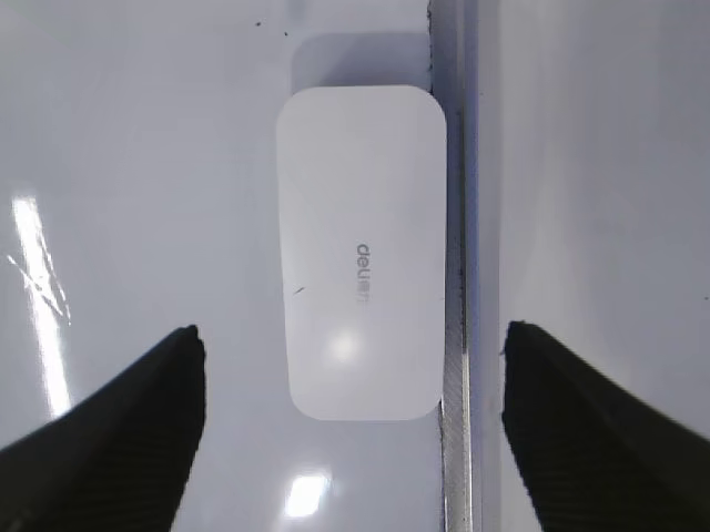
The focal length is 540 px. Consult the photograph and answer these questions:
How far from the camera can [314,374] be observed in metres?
0.222

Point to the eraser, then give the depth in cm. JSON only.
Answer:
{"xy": [361, 253], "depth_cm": 20.4}

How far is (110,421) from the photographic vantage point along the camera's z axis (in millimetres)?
80

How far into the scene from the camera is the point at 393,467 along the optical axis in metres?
0.263

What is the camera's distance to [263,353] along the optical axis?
0.822 feet

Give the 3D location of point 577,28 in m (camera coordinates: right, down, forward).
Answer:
(0.088, -0.087, 0.220)

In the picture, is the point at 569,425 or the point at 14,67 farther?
the point at 14,67

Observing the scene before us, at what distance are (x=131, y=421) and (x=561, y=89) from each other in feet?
0.677

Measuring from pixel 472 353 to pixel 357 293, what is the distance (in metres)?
0.071

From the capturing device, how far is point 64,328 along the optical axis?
0.818ft

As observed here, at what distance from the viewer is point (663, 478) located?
0.220 ft

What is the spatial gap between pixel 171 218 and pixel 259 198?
39mm

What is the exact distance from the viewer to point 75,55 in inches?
8.70

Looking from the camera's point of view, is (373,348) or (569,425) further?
(373,348)

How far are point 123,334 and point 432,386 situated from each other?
141mm

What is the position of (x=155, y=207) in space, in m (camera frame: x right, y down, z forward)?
(-0.087, -0.016, 0.235)

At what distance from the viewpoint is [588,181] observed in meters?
0.234
